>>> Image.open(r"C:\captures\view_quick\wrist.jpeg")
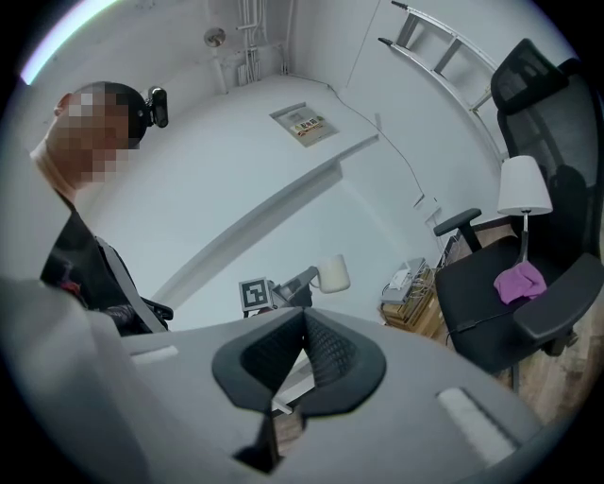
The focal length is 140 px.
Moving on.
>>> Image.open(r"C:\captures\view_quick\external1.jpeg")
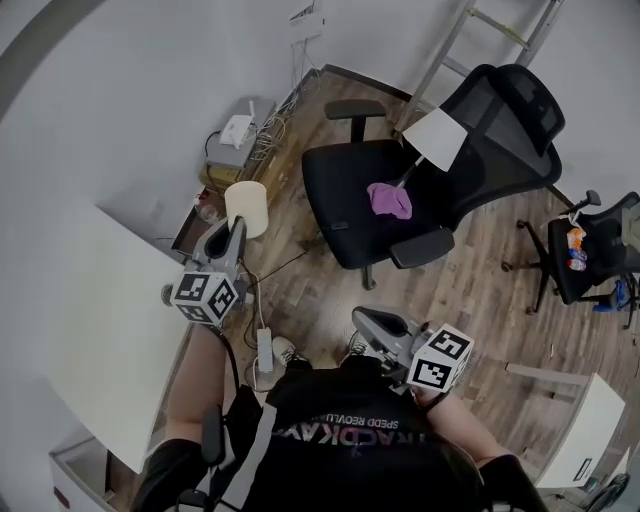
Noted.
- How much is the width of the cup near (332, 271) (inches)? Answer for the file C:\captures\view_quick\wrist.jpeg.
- 2.9 in
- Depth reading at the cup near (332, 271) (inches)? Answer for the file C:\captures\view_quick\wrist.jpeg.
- 13.7 in
